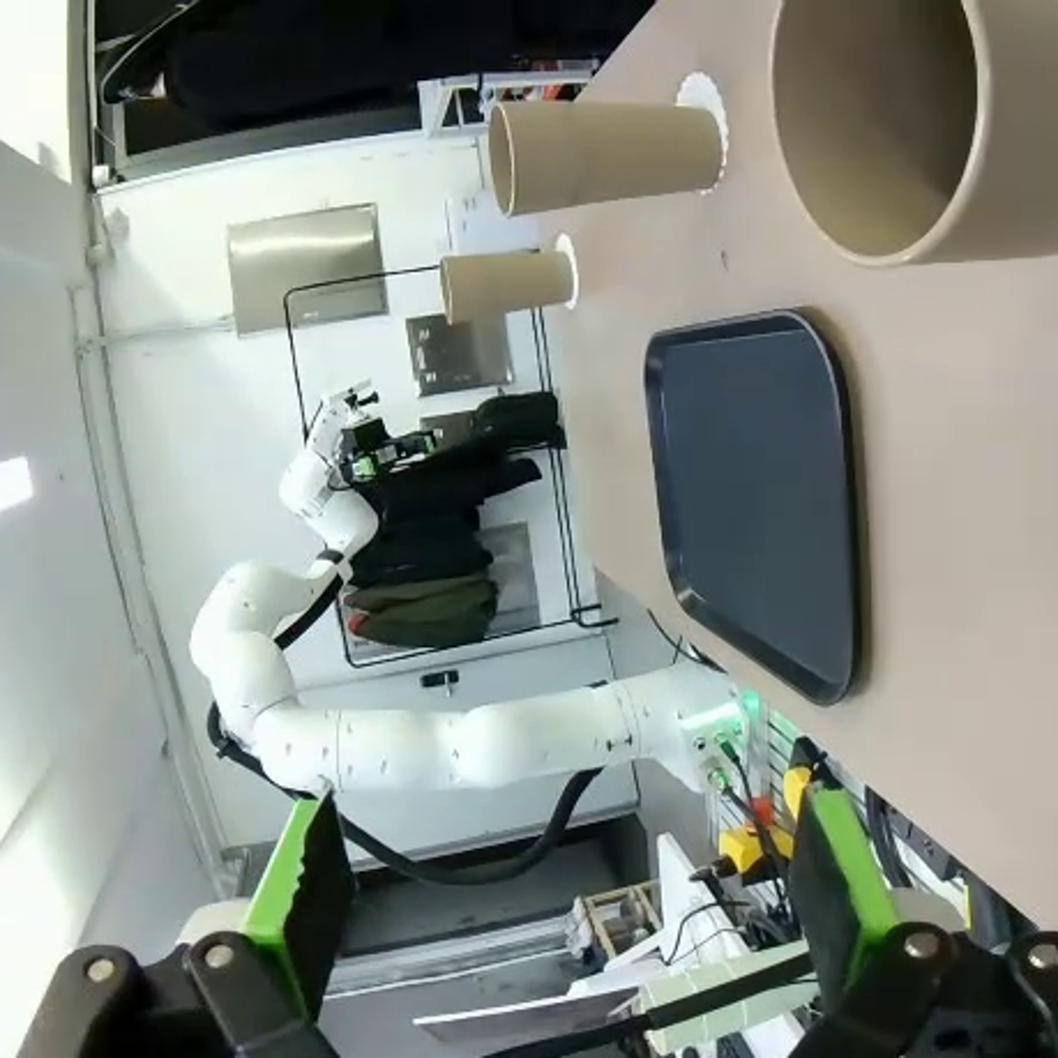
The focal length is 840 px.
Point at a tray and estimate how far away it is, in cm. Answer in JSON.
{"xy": [754, 499], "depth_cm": 62.2}
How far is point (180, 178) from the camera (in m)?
3.565
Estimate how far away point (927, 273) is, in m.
0.369
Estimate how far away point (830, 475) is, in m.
0.505
